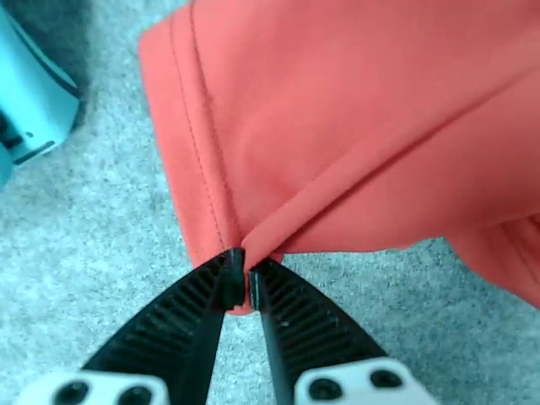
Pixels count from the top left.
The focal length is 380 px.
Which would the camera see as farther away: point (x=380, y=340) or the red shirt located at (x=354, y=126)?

point (x=380, y=340)

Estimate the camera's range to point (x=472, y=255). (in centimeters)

13.8 cm

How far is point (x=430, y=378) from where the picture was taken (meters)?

0.164 m

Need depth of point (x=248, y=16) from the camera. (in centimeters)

11.5 cm

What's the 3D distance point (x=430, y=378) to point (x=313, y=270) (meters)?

0.071 m

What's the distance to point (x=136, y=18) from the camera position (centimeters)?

12.5 cm

